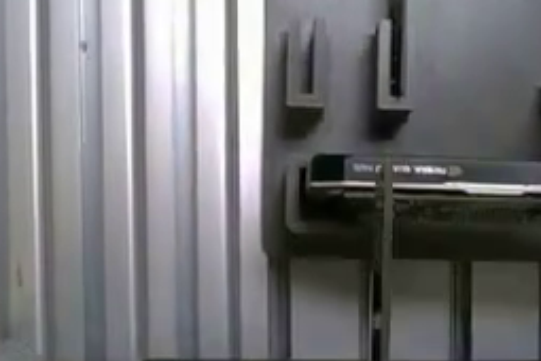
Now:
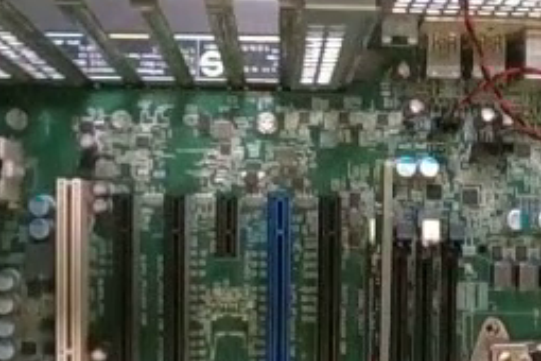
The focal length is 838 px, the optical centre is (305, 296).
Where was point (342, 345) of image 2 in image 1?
out of view
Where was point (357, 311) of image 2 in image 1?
out of view
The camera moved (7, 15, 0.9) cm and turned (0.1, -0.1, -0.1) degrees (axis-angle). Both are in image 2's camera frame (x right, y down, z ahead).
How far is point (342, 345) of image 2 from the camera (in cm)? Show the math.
Match in image 1: out of view, so can't triangulate
Depth ≈ 34.2 cm
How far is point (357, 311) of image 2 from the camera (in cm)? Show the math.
Match in image 1: out of view, so can't triangulate
Depth ≈ 34.2 cm
